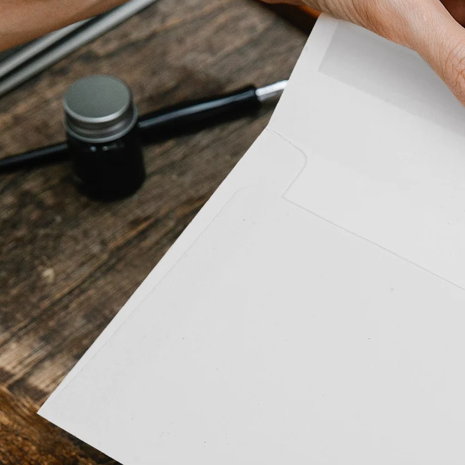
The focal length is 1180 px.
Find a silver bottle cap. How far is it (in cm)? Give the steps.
Pixel: (99, 108)
Opposite edges: (65, 110), (134, 106)
Apparent span = √((134 − 65)² + (110 − 106)²) = 69 px
Physical span ≈ 2.5 cm
Distance from the camera = focal length × physical span ÷ apparent span = 1180 × 2.5 ÷ 69 = 42.8 cm
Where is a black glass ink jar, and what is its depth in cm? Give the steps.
Pixel: (104, 138)
Opposite edges: (93, 75), (115, 200)
Apparent span = √((115 − 93)² + (200 − 75)²) = 127 px
Physical span ≈ 4.5 cm
Distance from the camera = focal length × physical span ÷ apparent span = 1180 × 4.5 ÷ 127 = 41.8 cm
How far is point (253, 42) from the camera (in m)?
0.489
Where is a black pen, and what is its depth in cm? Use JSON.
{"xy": [146, 133], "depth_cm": 45.4}
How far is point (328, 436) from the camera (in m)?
0.361
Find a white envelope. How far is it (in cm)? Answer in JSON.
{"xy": [449, 353], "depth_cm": 36.9}
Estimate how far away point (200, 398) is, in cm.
36.8
